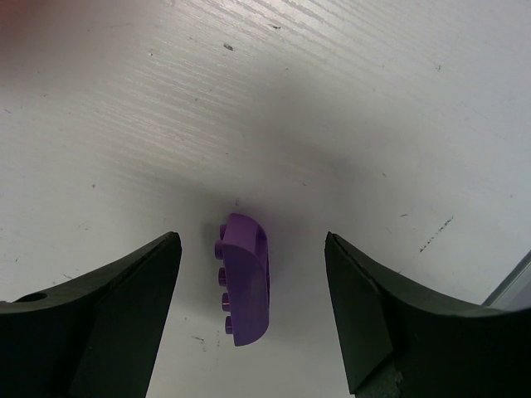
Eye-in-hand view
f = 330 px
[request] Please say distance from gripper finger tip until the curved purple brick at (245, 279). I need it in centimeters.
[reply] around 1.9 centimeters
